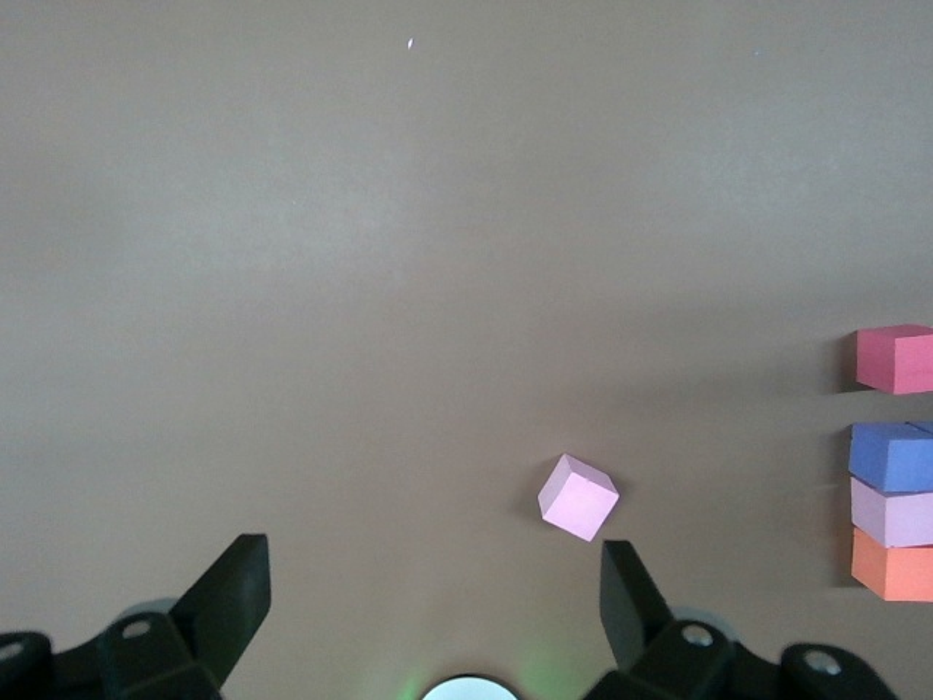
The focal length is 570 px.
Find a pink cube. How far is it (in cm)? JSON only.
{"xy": [579, 498], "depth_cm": 60.6}
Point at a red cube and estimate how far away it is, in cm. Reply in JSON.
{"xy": [895, 359], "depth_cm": 57.0}
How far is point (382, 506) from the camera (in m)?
0.685
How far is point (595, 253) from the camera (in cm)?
62.4
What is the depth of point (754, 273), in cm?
62.3
